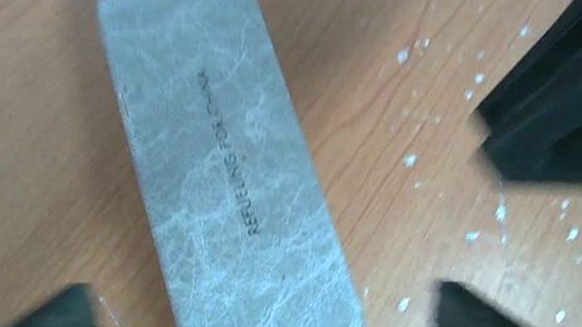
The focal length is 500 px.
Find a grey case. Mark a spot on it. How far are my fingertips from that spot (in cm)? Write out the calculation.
Where the fingertips would meet: pixel (263, 314), depth ≈ 9.5 cm
Grey case: pixel (265, 302), depth ≈ 17.7 cm
Forward = object depth - fingertip depth = 17.7 - 9.5 = 8.2 cm
Right of the fingertips ≈ 0.2 cm
Down from the fingertips ≈ 2.5 cm
Distance = sqrt(forward^2 + right^2 + down^2) = sqrt(8.2^2 + 0.2^2 + 2.5^2) = 8.6 cm
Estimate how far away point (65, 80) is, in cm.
22.3
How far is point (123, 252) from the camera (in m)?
0.207
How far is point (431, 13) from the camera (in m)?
0.271
